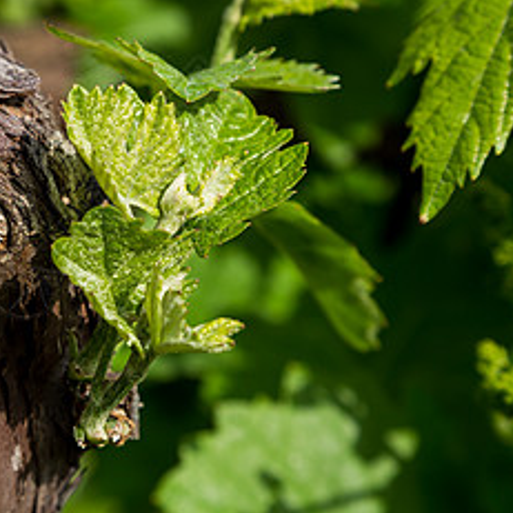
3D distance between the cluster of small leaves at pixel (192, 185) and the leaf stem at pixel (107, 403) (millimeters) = 45
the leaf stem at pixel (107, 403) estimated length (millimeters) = 21
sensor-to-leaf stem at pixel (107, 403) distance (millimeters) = 265
